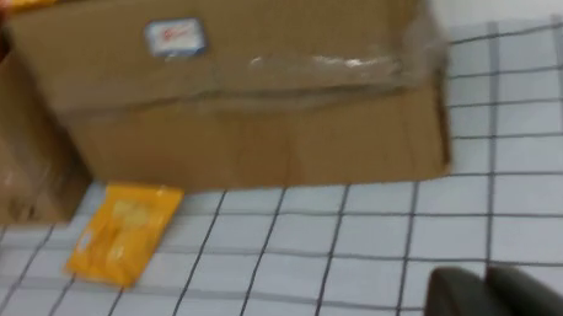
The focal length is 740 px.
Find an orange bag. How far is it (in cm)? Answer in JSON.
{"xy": [117, 244], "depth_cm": 54.7}
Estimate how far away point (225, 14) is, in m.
0.467
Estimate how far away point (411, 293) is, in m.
0.462
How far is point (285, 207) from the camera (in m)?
0.556
